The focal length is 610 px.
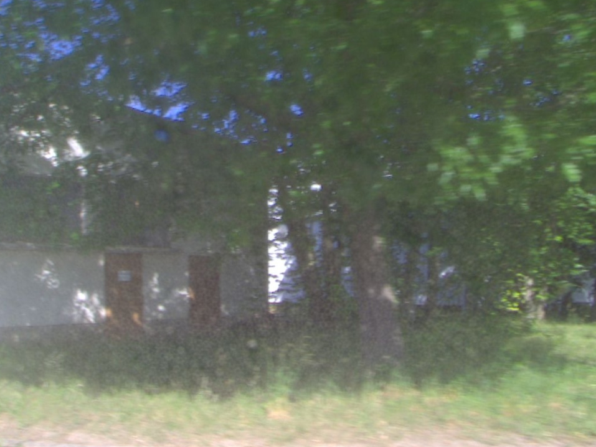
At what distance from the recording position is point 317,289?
13.2 m

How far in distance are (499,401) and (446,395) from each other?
1.69 feet

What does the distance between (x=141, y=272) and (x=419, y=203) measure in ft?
31.3

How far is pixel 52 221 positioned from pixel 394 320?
4003mm

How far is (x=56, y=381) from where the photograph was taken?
272 inches

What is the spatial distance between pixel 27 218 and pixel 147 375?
256cm

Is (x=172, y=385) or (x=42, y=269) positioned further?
(x=42, y=269)

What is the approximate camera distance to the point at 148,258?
44.3 feet

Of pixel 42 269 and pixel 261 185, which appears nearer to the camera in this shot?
pixel 261 185

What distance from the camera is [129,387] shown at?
6.70 meters

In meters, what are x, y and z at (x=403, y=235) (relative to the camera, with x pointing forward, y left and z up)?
(12.13, -2.01, -0.25)

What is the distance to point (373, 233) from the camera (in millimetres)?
7240

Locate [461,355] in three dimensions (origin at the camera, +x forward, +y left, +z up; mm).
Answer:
(8501, -2208, -1740)

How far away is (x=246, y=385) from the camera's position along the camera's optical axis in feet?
22.6

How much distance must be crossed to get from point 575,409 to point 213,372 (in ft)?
12.9

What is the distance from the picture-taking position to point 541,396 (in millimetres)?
6206

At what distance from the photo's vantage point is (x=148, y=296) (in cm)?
1344

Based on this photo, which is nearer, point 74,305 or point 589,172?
point 589,172

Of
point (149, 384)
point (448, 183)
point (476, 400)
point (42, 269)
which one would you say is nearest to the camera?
point (448, 183)

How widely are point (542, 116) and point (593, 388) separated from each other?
3.19m

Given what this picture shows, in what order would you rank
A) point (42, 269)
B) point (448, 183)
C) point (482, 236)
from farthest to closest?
point (482, 236)
point (42, 269)
point (448, 183)

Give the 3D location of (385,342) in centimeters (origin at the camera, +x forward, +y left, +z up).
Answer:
(716, -101, -134)

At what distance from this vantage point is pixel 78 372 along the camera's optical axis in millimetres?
7597
